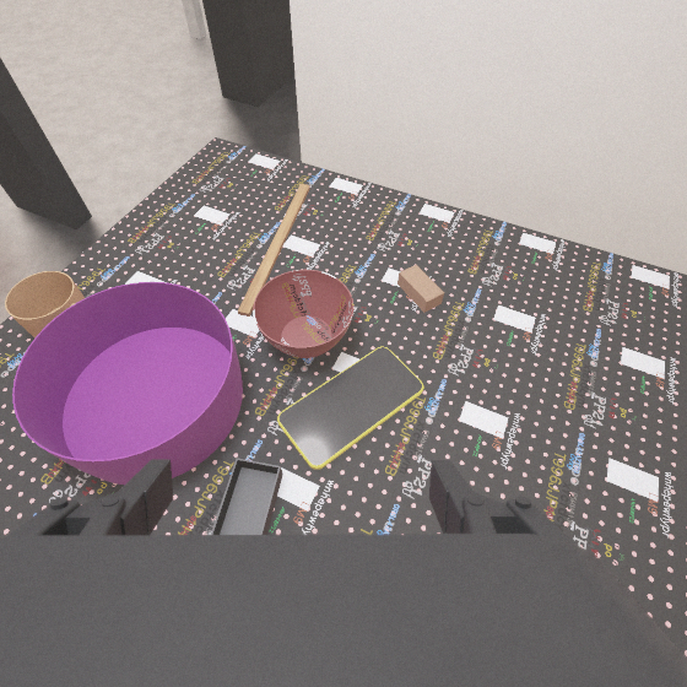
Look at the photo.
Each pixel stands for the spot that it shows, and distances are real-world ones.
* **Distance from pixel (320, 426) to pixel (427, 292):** 21.9 centimetres
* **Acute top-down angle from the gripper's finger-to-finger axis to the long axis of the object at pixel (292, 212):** 75°
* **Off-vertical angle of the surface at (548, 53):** 0°
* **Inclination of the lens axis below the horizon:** 56°
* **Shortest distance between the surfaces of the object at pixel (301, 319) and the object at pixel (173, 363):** 2.9 centimetres
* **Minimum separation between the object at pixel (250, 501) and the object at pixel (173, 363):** 3.0 centimetres
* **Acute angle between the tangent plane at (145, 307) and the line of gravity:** 3°
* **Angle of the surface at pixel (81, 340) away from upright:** 3°
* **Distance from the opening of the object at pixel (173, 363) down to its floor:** 7.6 centimetres
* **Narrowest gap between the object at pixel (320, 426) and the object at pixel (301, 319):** 2.9 centimetres
